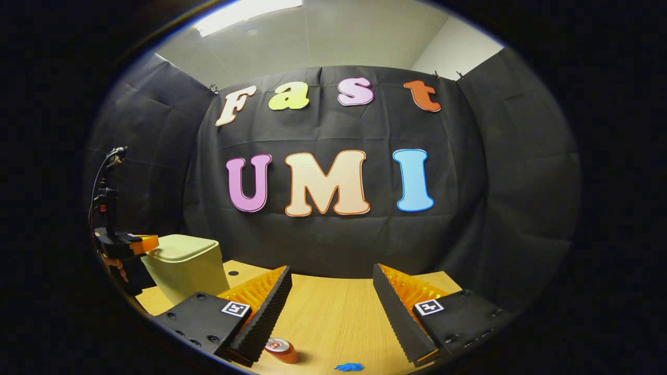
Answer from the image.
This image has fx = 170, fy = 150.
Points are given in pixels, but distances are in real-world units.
**Find the distance between point (303, 307) and point (418, 146).**
89.9 cm

**How far from the camera would you say point (435, 235) is?**
63.6 cm

**please estimate depth for point (449, 165)**
64.9 cm

**Of point (303, 307) and point (405, 107), which is a longer way from the camera?**
point (405, 107)

**Check whether the distance from the camera to point (418, 146) exceeds 100 cm. Answer yes or no.**
no

**how far away is point (311, 107) from the camera in this shot**
78.0 cm

